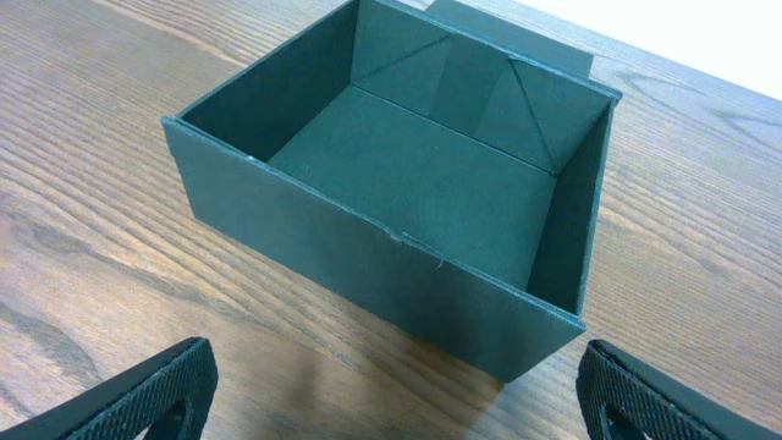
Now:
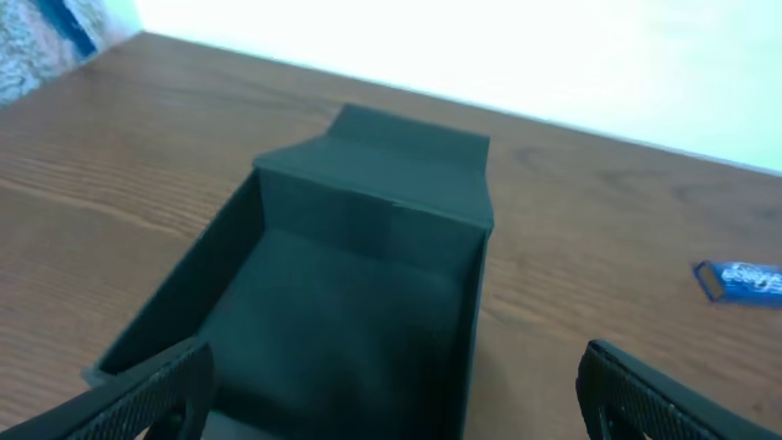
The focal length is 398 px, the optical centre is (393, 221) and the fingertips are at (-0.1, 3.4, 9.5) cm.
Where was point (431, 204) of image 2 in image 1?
[552, 62]
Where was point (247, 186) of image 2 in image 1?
[344, 11]
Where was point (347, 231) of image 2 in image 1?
[440, 94]
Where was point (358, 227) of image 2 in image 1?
[455, 88]
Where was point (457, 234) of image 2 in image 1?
[574, 103]
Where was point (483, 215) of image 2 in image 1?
[606, 87]
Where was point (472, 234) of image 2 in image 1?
[592, 104]
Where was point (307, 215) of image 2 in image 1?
[399, 67]
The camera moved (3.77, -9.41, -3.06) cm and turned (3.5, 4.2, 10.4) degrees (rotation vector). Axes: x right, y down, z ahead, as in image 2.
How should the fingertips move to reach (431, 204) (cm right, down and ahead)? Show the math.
In image 1: (552, 62)
Lens distortion: small
Without the rotation = (552, 62) rotated by (-3.5, -4.2, -10.4) degrees = (489, 71)
Disparity in y = 71 − 204 = -133 px
Pixels from centre = 71 − 221 = -150 px
Depth = (focal length × move down − pixels from centre × move ahead) ÷ disparity = (398 × (-9.41) − (-150) × (-3.06)) ÷ (-133) = (-3745.18 − 459) ÷ (-133) = -4204.18 ÷ (-133) = 31.6 cm
Right of the camera = (x − centre x) × depth ÷ focal length = (431 − 393) × 31.6 ÷ 398 = 3.0 cm
Down from the camera = (y − centre y) × depth ÷ focal length = (204 − 221) × 31.6 ÷ 398 = -1.3 cm
Offset = (right, down, depth) − fingertips = (3.0, -1.3, 31.6) − (-0.1, 3.4, 9.5) = (3.1, -4.7, 22.1) cm
Would the fingertips close on that exact spot? no
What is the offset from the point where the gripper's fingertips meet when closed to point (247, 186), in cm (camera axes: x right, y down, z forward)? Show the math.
In image 1: (344, 11)
Lens distortion: small
Without the rotation = (344, 11) rotated by (-3.5, -4.2, -10.4) degrees = (281, 53)
Disparity in y = 53 − 186 = -133 px
Pixels from centre = 53 − 221 = -168 px
Depth = (focal length × move down − pixels from centre × move ahead) ÷ disparity = (398 × (-9.41) − (-168) × (-3.06)) ÷ (-133) = (-3745.18 − 514.08) ÷ (-133) = -4259.26 ÷ (-133) = 32.0 cm
Right of the camera = (x − centre x) × depth ÷ focal length = (247 − 393) × 32.0 ÷ 398 = -11.7 cm
Down from the camera = (y − centre y) × depth ÷ focal length = (186 − 221) × 32.0 ÷ 398 = -2.8 cm
Offset = (right, down, depth) − fingertips = (-11.7, -2.8, 32.0) − (-0.1, 3.4, 9.5) = (-11.6, -6.2, 22.5) cm
Would the fingertips close on that exact spot? no
